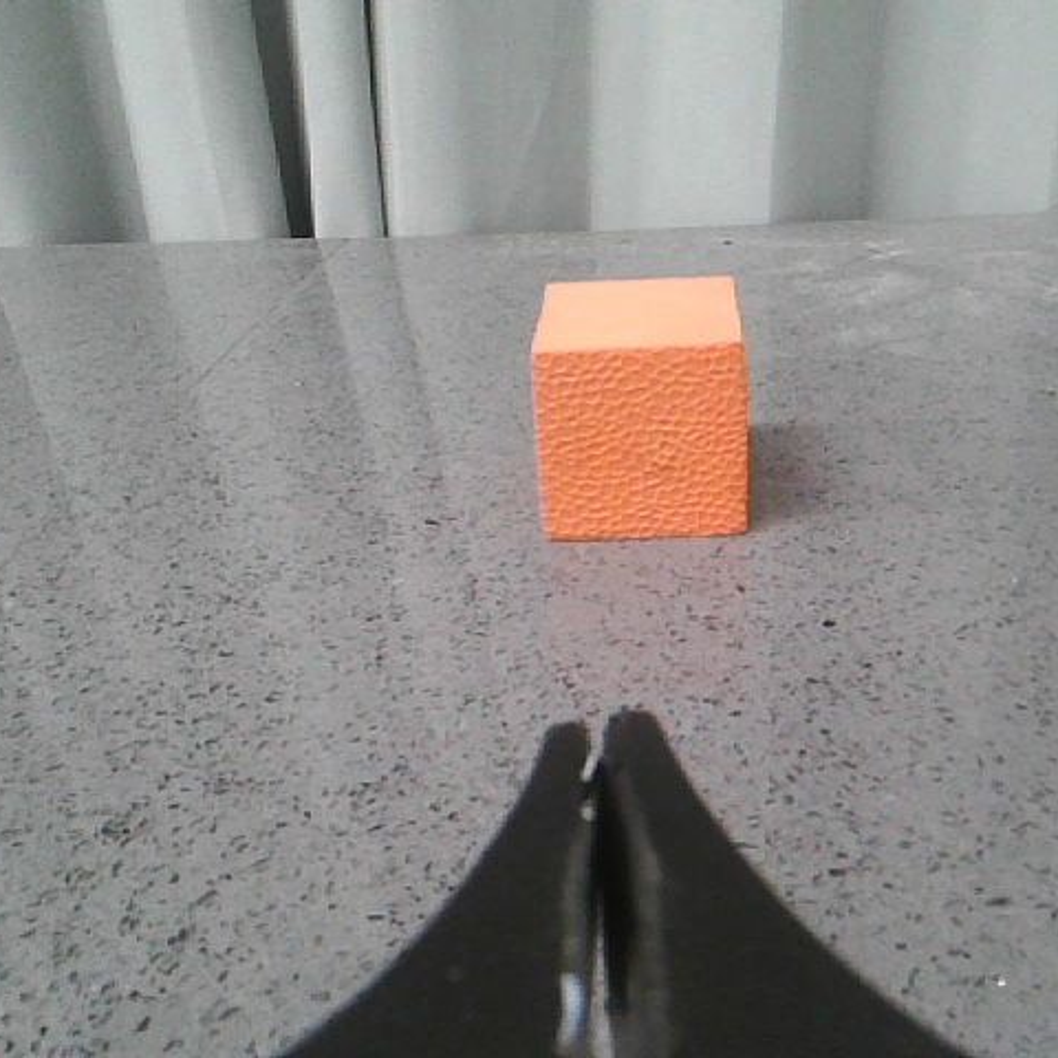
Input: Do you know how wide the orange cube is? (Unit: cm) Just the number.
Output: 5.8
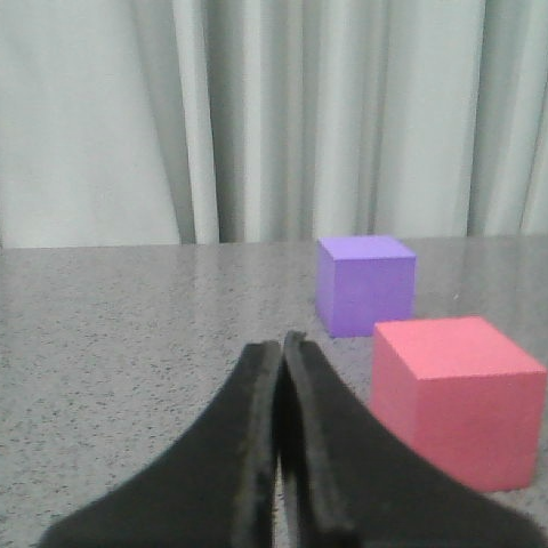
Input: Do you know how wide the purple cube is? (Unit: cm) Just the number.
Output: 7.6
